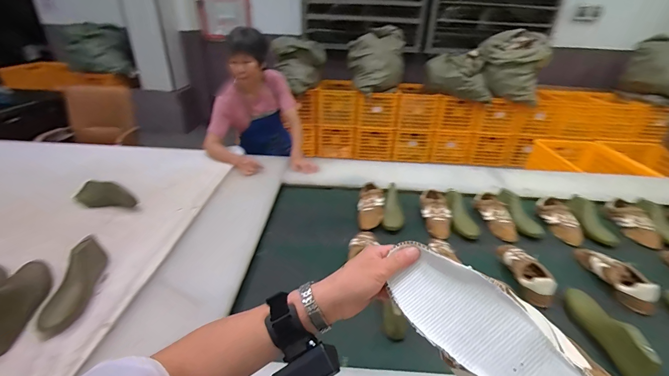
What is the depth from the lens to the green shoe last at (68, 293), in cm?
75.8
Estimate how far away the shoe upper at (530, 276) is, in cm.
96.2
